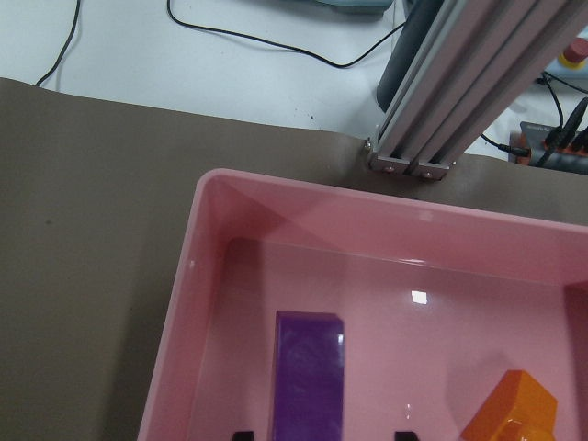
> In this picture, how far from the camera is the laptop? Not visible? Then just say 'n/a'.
n/a
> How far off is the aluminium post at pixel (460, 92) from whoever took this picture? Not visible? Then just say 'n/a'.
approx. 26.3 cm
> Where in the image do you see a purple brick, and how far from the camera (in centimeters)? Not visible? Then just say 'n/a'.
(308, 377), 28.0 cm
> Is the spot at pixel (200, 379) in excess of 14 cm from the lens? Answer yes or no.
yes
